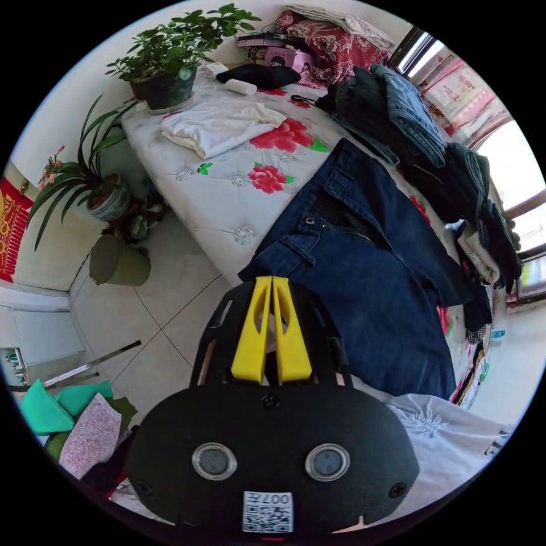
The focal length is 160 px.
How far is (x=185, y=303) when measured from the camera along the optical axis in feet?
3.856

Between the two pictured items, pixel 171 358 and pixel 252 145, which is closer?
pixel 252 145

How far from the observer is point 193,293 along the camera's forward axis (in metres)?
1.207

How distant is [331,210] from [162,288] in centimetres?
137.9

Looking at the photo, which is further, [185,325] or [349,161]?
[185,325]

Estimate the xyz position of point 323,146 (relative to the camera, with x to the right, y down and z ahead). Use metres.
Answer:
(0.164, -0.454, 0.434)

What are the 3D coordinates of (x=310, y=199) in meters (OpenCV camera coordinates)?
(0.079, -0.183, 0.349)

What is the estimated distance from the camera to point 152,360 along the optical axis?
99.9 cm

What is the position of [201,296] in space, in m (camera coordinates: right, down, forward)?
(-0.623, 0.165, 1.217)

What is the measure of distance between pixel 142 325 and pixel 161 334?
0.654 ft

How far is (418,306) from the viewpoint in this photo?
0.345 meters

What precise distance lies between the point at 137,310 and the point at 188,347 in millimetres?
565

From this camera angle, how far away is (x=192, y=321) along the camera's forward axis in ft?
3.819

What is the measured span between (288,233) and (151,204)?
1.409 meters

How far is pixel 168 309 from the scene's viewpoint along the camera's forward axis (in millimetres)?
1130

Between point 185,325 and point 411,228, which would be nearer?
point 411,228

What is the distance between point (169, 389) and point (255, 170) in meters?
1.637

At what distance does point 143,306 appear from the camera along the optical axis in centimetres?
107.0

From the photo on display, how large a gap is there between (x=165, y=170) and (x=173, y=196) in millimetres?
98

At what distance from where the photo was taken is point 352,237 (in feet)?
1.116

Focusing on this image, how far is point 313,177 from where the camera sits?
0.376m
